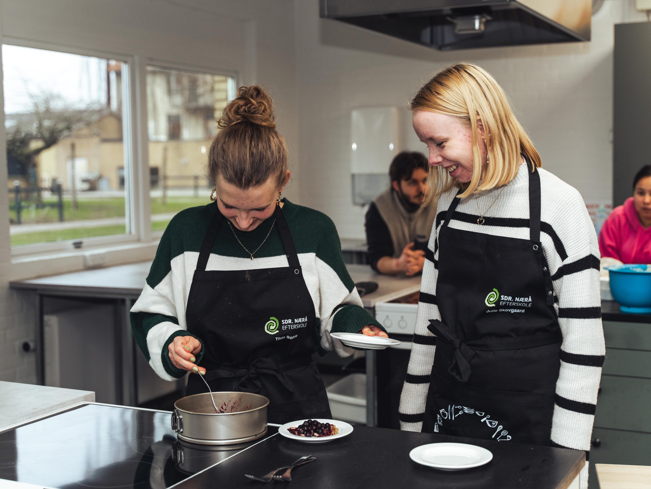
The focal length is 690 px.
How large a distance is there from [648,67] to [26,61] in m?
3.74

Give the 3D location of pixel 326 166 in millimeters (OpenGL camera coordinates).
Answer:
(14, 707, -6228)

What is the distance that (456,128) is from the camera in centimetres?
152

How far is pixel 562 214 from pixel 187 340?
0.87 m

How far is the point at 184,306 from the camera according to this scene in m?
1.69

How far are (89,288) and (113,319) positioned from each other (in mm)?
714

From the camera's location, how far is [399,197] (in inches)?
143

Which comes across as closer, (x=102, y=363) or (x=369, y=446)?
(x=369, y=446)

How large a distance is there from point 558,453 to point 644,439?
5.13ft

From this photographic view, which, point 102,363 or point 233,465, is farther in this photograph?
point 102,363

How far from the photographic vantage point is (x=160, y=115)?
5.09 m

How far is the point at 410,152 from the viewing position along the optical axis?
143 inches

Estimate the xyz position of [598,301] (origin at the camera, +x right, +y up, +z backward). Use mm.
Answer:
(606, -125, -1515)

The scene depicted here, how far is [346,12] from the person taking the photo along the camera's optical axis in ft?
7.02

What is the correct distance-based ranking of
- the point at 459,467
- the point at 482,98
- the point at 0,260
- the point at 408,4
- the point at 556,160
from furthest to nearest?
the point at 556,160
the point at 0,260
the point at 408,4
the point at 482,98
the point at 459,467

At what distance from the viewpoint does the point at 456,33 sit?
2.68m

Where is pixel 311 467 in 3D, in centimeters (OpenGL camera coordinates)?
(-3, -39, -121)

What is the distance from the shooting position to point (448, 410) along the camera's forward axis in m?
1.65

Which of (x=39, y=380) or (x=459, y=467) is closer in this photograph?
(x=459, y=467)

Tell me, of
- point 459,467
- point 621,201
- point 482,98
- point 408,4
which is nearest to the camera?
point 459,467

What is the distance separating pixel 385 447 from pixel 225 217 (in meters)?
0.74

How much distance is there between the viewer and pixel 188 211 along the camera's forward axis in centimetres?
177

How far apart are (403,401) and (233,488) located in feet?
2.49
